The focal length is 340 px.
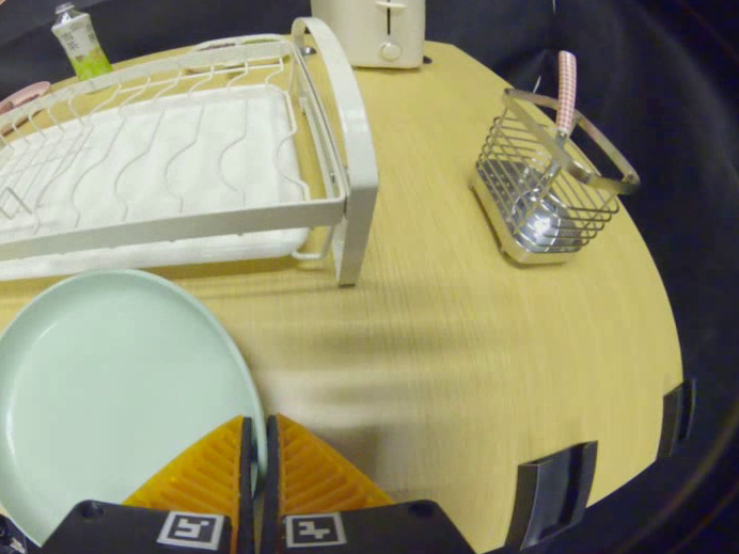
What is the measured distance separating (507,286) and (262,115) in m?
0.278

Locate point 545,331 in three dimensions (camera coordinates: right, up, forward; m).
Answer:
(0.128, -0.040, 0.216)

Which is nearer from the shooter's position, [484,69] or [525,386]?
[525,386]

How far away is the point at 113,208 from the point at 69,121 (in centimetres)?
25.4

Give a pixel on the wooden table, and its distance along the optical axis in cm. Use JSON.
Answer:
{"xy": [446, 342], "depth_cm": 20.1}

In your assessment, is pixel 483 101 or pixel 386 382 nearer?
pixel 386 382

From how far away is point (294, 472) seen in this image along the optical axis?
94 mm

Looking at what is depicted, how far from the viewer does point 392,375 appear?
184 millimetres

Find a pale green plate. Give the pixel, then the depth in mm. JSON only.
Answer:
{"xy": [106, 391], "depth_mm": 132}

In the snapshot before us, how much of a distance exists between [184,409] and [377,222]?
0.184 metres

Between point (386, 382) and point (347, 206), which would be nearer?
point (347, 206)

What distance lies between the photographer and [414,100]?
36.1cm

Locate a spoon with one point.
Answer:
[561, 108]

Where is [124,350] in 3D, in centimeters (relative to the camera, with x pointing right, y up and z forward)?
(-12.7, -4.6, 14.5)

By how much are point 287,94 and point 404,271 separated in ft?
0.842

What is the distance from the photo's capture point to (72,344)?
13.9 centimetres

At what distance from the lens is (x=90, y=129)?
25.7 cm

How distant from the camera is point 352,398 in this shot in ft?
0.565

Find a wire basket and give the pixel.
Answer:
[548, 183]

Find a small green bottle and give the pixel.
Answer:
(81,44)

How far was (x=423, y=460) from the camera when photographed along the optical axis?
15.8 centimetres

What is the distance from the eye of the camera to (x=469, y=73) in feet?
1.596

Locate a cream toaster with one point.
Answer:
(370, 19)
